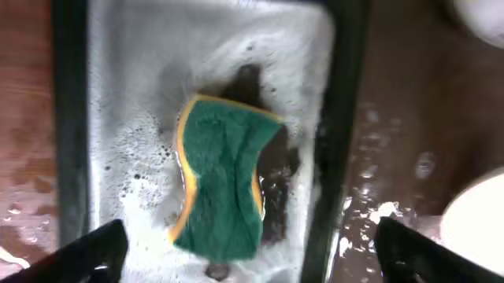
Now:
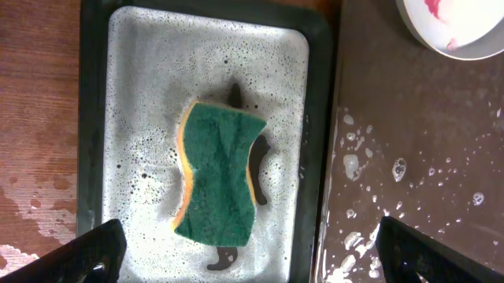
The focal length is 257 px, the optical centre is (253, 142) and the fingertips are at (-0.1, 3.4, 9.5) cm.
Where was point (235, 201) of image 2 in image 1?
[240, 211]
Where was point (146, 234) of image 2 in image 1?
[140, 243]
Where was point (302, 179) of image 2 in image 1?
[320, 187]
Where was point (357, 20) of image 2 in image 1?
out of view
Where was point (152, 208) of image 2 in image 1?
[147, 214]
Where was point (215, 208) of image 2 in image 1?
[220, 220]
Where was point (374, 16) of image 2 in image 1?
out of view
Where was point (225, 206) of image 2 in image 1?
[230, 217]
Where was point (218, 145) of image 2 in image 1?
[224, 149]
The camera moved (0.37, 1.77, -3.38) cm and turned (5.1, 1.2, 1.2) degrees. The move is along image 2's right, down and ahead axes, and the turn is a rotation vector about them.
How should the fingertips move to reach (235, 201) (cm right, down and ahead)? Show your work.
Same point in image 1: (240, 211)
Lens distortion: small
With the camera's turn undone = (240, 211) rotated by (-5.1, -1.2, -1.2) degrees = (236, 237)
Parallax in y = 237 - 201 = 36 px
Pixels from centre = 237 - 142 = 95 px
Depth = (focal length * move down - pixels from centre * move ahead) / parallax = (257 * 1.77 - 95 * (-3.38)) / 36 = (454.89 - (-321.1)) / 36 = 775.99 / 36 = 21.6 cm
Right of the camera = (x - centre x) * depth / focal length = (235 - 253) * 21.6 / 257 = -1.5 cm
Down from the camera = (y - centre y) * depth / focal length = (201 - 142) * 21.6 / 257 = 5.0 cm
From the fingertips = (right, down, depth) - fingertips = (-1.5, 5.0, 21.6) - (-0.1, 3.4, 9.5) = (-1.4, 1.6, 12.1) cm
Between the fingers? no
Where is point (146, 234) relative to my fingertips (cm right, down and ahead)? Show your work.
Same point in image 1: (140, 243)
Lens distortion: small
With the camera's turn undone = (140, 243) rotated by (-5.1, -1.2, -1.2) degrees = (131, 274)
Parallax in y = 274 - 234 = 40 px
Pixels from centre = 274 - 142 = 132 px
Depth = (focal length * move down - pixels from centre * move ahead) / parallax = (257 * 1.77 - 132 * (-3.38)) / 40 = (454.89 - (-446.16)) / 40 = 901.05 / 40 = 22.5 cm
Right of the camera ~ -9.5 cm
Down from the camera ~ 8.2 cm
From the fingertips = (right, down, depth) - fingertips = (-9.5, 8.2, 22.5) - (-0.1, 3.4, 9.5) = (-9.4, 4.8, 13.0) cm
Between the fingers? no
